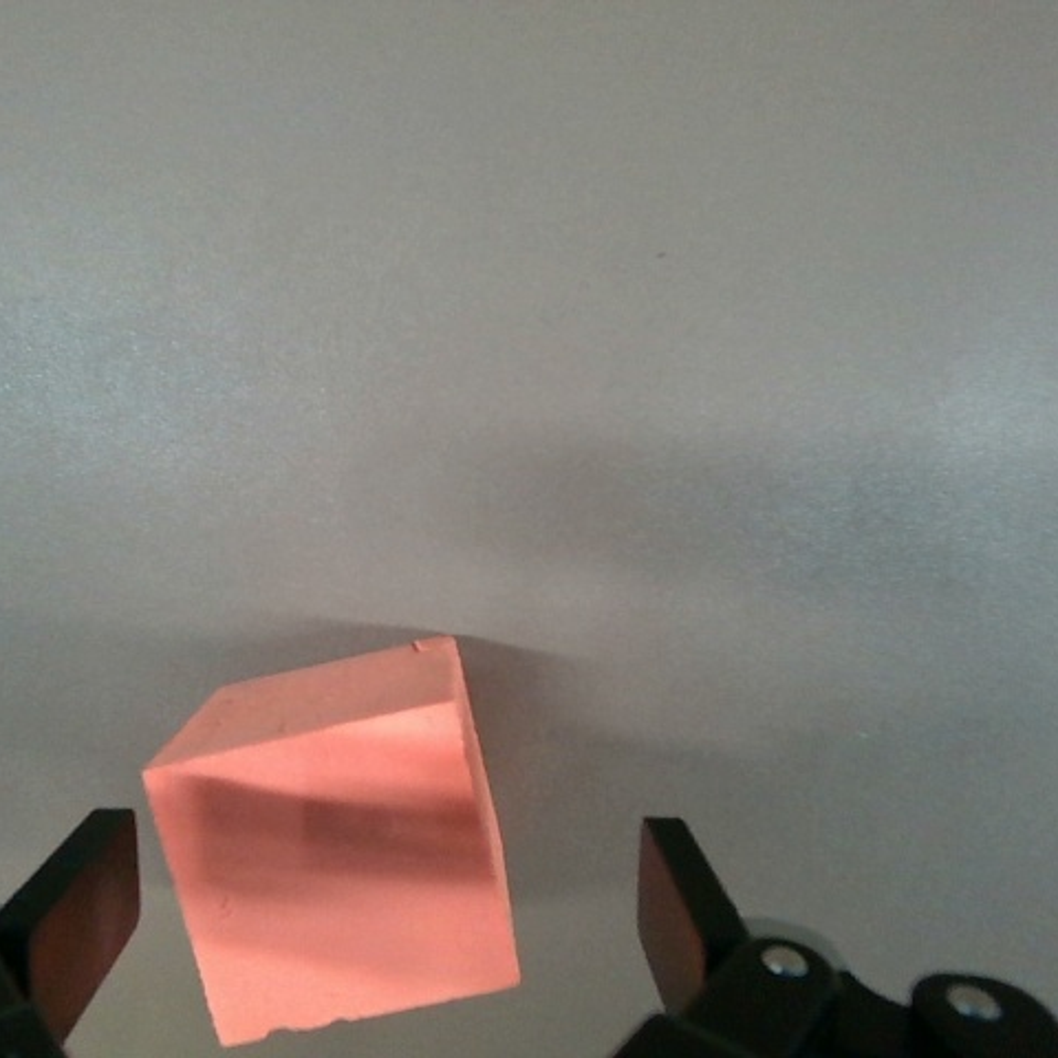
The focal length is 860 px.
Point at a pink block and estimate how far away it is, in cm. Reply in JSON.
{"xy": [320, 799], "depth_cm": 16.4}
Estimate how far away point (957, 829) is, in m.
0.219
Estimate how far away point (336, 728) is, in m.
0.163
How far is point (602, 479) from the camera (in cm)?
21.2
